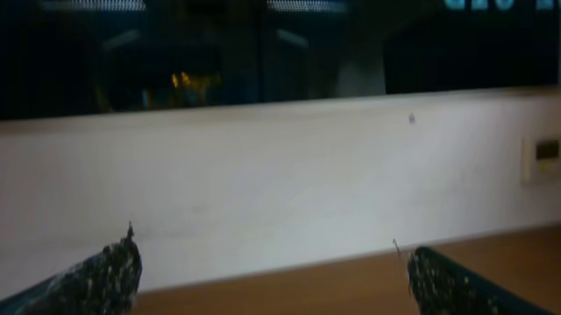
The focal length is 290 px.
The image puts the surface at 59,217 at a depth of 57 cm.
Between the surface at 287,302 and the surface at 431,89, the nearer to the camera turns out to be the surface at 287,302.
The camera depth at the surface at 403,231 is 73 cm.
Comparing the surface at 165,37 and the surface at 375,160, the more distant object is the surface at 375,160.
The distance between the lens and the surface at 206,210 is 63 cm.
